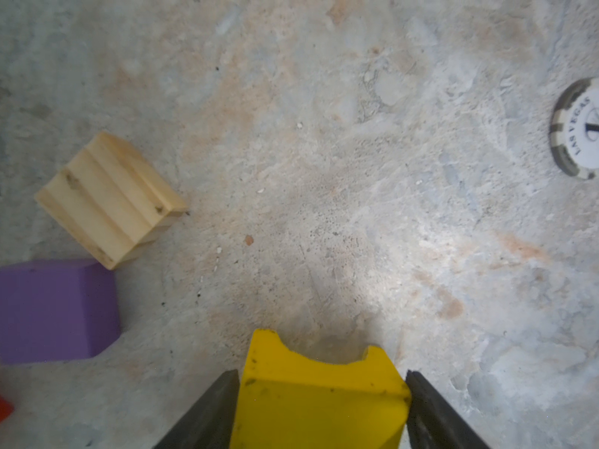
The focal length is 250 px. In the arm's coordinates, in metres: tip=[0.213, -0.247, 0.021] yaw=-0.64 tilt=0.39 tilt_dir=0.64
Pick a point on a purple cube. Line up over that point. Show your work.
Purple cube: at (54, 311)
Where the gripper would land: (317, 384)
Gap right in the picture ≈ -0.087 m
Gap up in the picture ≈ 0.031 m
Picture right, in the arm's axes = (cos(yaw), sin(yaw)) = (cos(-0.64), sin(-0.64)) = (0.802, -0.597)
Picture up, in the arm's axes = (-sin(yaw), cos(yaw)) = (0.597, 0.802)
Move = gap right × picture right + gap up × picture up = -0.087 × (0.802, -0.597) + 0.031 × (0.597, 0.802) = (-0.051, 0.077) m
New position = tip + move = (0.213, -0.247) + (-0.051, 0.077) = (0.162, -0.170) m
Distance to move = √((-0.051)² + 0.077²) = 0.092 m
Lined up before moving (within 0.02 m)? 0.092 ≥ 0.02, so no
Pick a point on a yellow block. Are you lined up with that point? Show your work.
Yellow block: at (322, 397)
Where the gripper would land: (317, 384)
Gap right in the picture ≈ 0.000 m
Gap up in the picture ≈ 0.009 m, ignoring height (the point only appears below the landing spot because of the viewpoint)
Picture right, in the arm's axes = (cos(yaw), sin(yaw)) = (cos(-0.64), sin(-0.64)) = (0.802, -0.597)
Picture up, in the arm's axes = (-sin(yaw), cos(yaw)) = (0.597, 0.802)
Move = gap right × picture right + gap up × picture up = 0.000 × (0.802, -0.597) + 0.009 × (0.597, 0.802) = (0.005, 0.007) m
New position = tip + move = (0.213, -0.247) + (0.005, 0.007) = (0.218, -0.240) m
Distance to move = √(0.005² + 0.007²) = 0.009 m
Lined up (within 0.02 m)? 0.009 < 0.02, so yes
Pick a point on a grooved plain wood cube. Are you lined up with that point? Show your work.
Grooved plain wood cube: at (108, 198)
Where the gripper would land: (317, 384)
Gap right in the picture ≈ -0.067 m
Gap up in the picture ≈ 0.065 m
Picture right, in the arm's axes = (cos(yaw), sin(yaw)) = (cos(-0.64), sin(-0.64)) = (0.802, -0.597)
Picture up, in the arm's axes = (-sin(yaw), cos(yaw)) = (0.597, 0.802)
Move = gap right × picture right + gap up × picture up = -0.067 × (0.802, -0.597) + 0.065 × (0.597, 0.802) = (-0.015, 0.092) m
New position = tip + move = (0.213, -0.247) + (-0.015, 0.092) = (0.198, -0.155) m
Distance to move = √((-0.015)² + 0.092²) = 0.093 m
Lined up (within 0.02 m)? 0.093 ≥ 0.02, so no
